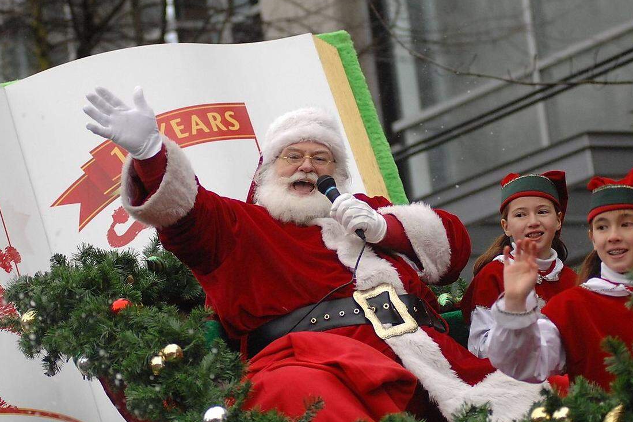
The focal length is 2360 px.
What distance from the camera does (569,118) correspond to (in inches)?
656

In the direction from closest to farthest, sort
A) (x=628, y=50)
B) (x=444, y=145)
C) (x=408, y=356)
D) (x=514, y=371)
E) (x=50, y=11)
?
(x=514, y=371) < (x=408, y=356) < (x=628, y=50) < (x=444, y=145) < (x=50, y=11)

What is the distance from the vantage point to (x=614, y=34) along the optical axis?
51.8 ft

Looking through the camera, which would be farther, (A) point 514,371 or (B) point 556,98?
(B) point 556,98

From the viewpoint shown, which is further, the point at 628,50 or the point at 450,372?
the point at 628,50

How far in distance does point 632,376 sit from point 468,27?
533 inches

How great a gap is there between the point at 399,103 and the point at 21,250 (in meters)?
11.2

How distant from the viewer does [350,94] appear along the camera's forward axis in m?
11.1

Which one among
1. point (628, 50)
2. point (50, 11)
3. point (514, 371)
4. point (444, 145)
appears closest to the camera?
point (514, 371)

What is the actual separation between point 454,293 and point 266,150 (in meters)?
0.98

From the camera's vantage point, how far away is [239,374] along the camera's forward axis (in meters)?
6.51

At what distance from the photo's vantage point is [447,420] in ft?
23.4

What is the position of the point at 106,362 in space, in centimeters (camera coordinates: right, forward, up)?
(-60, 673, -43)

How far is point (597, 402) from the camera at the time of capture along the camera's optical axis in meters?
5.48

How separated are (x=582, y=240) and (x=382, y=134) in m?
4.63

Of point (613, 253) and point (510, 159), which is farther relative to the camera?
point (510, 159)

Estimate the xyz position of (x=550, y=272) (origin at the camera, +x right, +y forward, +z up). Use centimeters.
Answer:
(80, 810, -21)

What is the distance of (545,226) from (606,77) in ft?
24.0

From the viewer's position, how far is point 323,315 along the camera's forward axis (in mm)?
7542

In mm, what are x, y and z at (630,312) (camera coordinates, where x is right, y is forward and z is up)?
(847, 6376, -273)

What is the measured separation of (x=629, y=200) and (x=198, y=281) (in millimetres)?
2048

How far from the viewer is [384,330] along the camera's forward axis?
7402 mm

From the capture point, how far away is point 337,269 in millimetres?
7828
